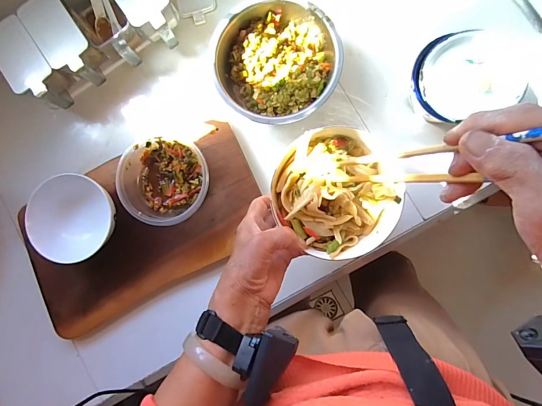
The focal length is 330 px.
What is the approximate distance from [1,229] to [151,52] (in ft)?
1.362

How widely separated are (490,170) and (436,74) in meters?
0.313

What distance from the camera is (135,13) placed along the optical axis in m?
0.451

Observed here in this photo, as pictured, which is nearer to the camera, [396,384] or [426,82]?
[396,384]

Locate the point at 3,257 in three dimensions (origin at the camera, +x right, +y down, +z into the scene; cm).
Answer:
(-48.1, 9.7, 56.1)

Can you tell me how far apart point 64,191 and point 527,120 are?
559 millimetres

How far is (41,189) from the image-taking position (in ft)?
1.547

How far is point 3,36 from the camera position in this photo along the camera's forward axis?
0.451 m

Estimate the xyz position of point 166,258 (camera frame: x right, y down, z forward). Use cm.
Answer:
(-17.2, 8.9, 52.4)

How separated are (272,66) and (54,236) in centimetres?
42.4

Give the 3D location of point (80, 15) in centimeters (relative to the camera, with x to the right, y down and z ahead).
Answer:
(-29.8, -29.3, 48.2)

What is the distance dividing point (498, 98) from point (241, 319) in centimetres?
44.0

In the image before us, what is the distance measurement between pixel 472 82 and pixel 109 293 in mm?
626

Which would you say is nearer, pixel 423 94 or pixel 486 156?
pixel 486 156

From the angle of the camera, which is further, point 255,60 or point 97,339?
point 97,339

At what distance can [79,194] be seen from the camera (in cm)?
50.6

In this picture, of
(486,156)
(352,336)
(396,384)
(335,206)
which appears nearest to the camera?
(486,156)

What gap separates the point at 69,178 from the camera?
0.498m

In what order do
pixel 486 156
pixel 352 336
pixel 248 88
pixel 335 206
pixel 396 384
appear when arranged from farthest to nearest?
pixel 248 88, pixel 335 206, pixel 352 336, pixel 396 384, pixel 486 156

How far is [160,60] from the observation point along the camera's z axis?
21.39 inches

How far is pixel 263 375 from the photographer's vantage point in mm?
298

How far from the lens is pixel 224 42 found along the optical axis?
47.5cm

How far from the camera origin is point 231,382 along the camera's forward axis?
30.9cm
